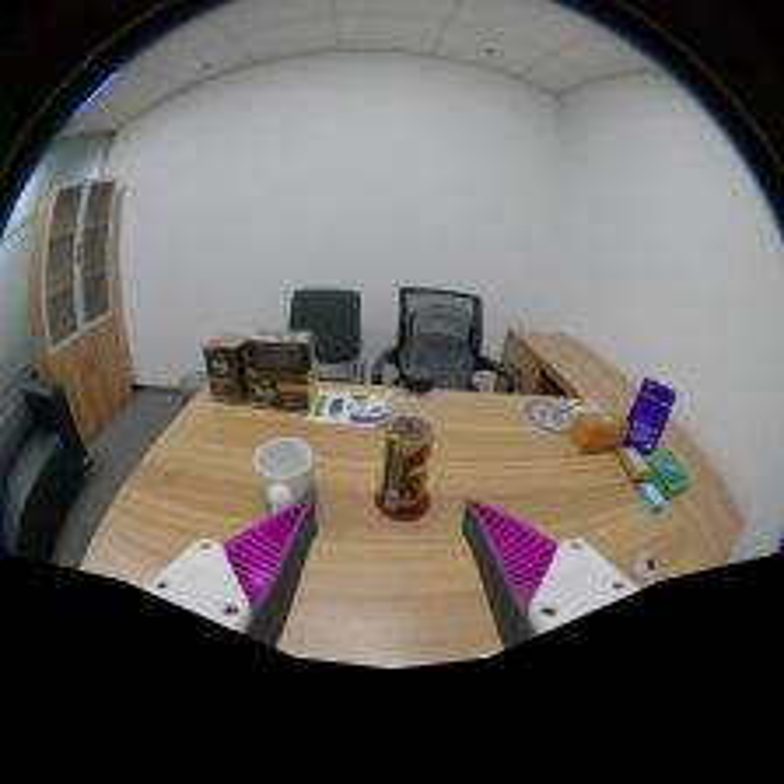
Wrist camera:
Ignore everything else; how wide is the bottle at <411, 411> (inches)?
2.4 in
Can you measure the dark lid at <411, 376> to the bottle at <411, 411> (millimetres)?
41 mm
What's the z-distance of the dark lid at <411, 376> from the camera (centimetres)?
35.9 cm
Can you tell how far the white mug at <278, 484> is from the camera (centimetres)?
37.1 cm
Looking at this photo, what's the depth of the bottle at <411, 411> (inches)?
14.2 in
